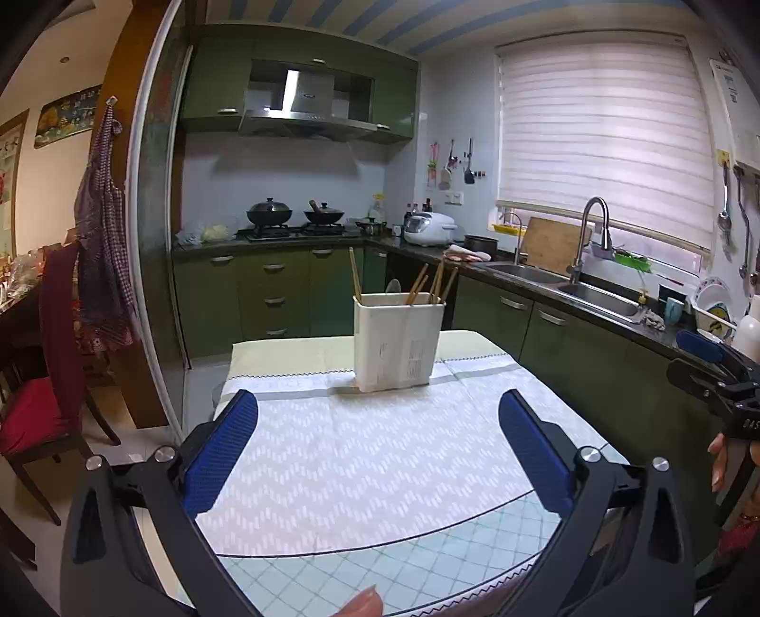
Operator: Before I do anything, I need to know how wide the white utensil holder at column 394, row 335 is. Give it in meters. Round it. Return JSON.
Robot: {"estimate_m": 0.14}
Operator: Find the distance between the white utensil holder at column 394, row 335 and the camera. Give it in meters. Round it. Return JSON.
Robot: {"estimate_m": 0.46}
